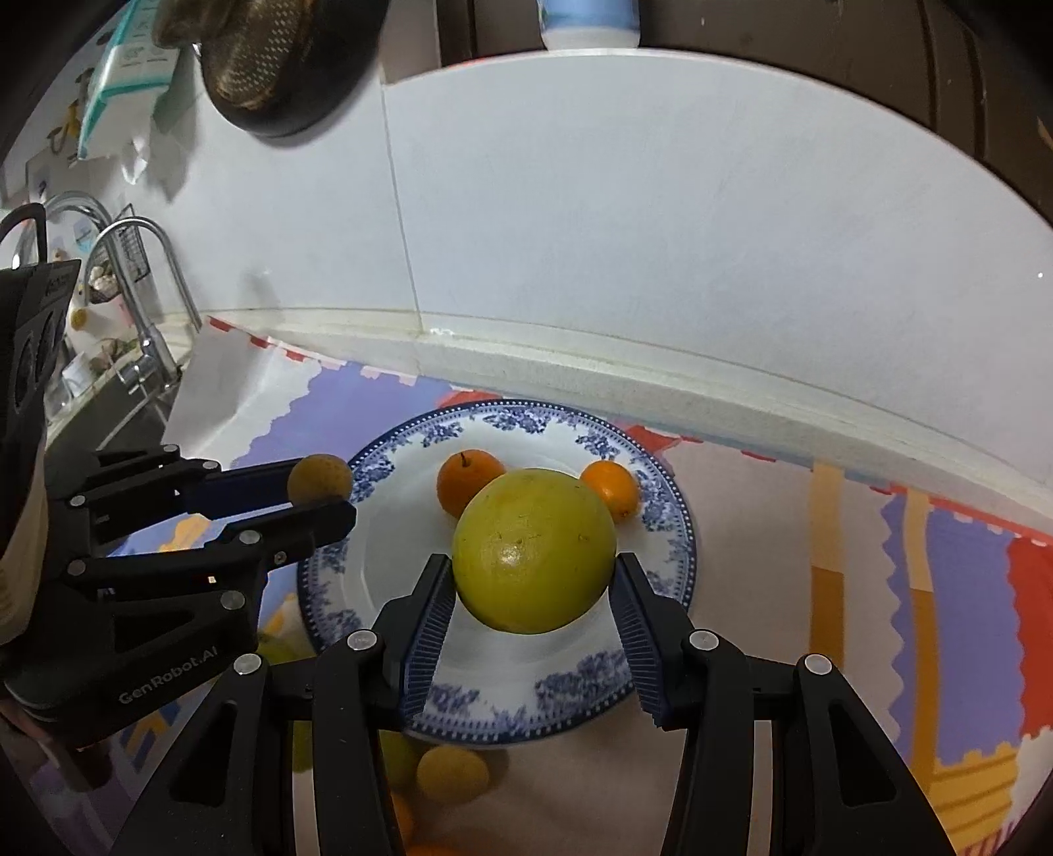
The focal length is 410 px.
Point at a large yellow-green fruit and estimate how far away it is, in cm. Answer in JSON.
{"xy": [535, 550], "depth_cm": 10.3}
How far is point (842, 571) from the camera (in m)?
0.185
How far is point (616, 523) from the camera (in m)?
0.220
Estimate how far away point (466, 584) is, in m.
0.109
